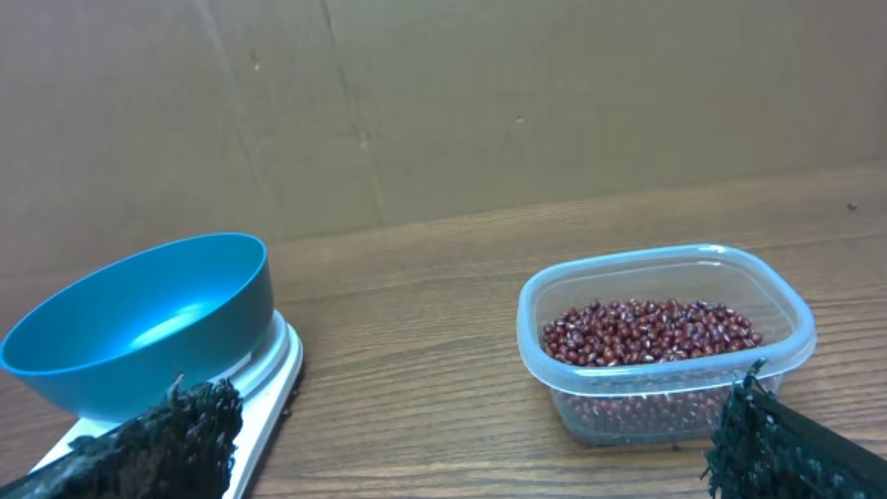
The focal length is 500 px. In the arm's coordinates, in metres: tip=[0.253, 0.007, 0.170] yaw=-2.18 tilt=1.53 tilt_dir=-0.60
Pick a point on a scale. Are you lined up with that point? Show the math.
Scale: pixel (262, 376)
Going straight down, the gripper lands: below the image
Error right in the image ≈ -0.185 m
Error up in the image ≈ 0.197 m
Image right, in the arm's axes = (cos(yaw), sin(yaw)) = (cos(-2.18), sin(-2.18)) = (-0.572, -0.820)
Image up, in the arm's axes = (-sin(yaw), cos(yaw)) = (0.820, -0.572)
Move = error right * image right + error up * image up = -0.185 * (-0.572, -0.820) + 0.197 * (0.820, -0.572) = (0.267, 0.039) m
Goal = tip + move = (0.253, 0.007) + (0.267, 0.039) = (0.520, 0.046) m
Length of the move = sqrt(0.267^2 + 0.039^2) = 0.270 m
Lined up (within 0.02 m)? 0.270 >= 0.02, so no
